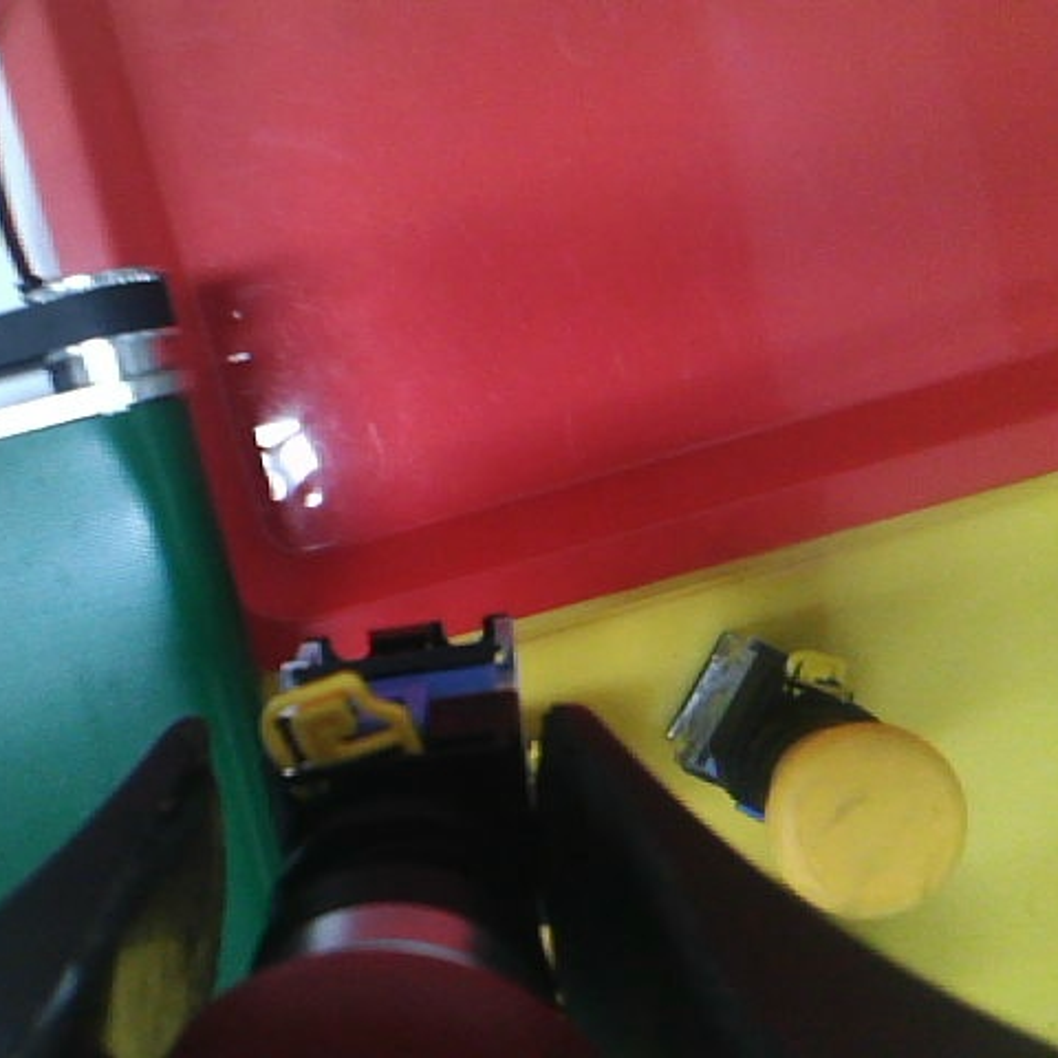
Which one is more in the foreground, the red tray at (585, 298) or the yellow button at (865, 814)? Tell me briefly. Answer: The yellow button is closer to the camera.
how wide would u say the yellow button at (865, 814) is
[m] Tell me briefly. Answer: 0.037 metres wide.
